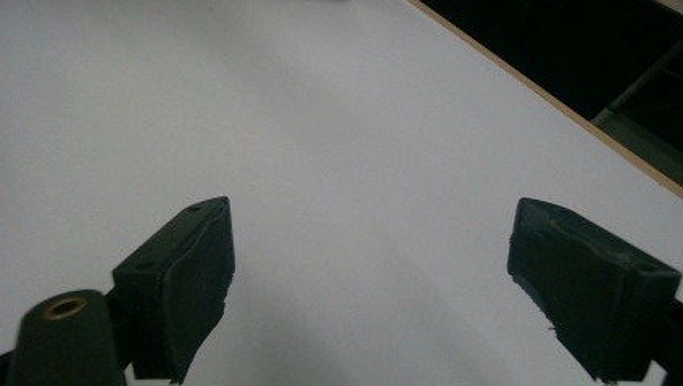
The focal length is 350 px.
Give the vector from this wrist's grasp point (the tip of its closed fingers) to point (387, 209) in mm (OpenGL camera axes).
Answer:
(17, -3, -80)

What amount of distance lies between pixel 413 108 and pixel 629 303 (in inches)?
9.11

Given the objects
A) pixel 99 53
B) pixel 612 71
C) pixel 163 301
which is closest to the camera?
pixel 163 301

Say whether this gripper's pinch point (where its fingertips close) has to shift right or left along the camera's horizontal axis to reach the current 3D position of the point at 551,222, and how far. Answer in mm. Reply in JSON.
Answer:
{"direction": "right", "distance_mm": 39}

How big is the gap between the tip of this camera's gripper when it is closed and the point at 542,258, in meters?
0.05

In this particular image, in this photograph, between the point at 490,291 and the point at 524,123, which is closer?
the point at 490,291

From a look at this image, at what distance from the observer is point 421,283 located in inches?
6.53

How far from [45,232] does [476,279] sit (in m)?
0.19

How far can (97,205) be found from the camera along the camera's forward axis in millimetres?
140

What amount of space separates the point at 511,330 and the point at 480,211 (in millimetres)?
76

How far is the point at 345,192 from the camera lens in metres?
0.19

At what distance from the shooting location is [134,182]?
152mm

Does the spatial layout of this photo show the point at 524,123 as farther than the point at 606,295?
Yes

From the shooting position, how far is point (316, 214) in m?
0.17

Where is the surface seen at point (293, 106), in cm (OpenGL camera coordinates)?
(-3.0, 5.6, -22.8)

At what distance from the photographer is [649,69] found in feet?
4.16

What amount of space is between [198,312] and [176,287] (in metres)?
0.01

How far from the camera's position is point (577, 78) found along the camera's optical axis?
141.2cm

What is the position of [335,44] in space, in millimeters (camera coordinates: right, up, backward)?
(-4, 132, -309)

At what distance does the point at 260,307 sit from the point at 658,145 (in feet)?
5.82

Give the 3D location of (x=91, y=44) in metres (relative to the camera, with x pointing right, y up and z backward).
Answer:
(-0.147, 0.088, -0.204)

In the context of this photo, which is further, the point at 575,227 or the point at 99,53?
the point at 99,53

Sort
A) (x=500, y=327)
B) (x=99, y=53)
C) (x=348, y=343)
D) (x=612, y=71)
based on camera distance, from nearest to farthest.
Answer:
(x=348, y=343) < (x=500, y=327) < (x=99, y=53) < (x=612, y=71)

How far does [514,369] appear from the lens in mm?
151

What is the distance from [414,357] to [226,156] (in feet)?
0.42

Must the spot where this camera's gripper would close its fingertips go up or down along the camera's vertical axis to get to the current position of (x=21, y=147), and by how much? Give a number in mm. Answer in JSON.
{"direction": "up", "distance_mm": 26}

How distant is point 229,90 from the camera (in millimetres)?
217
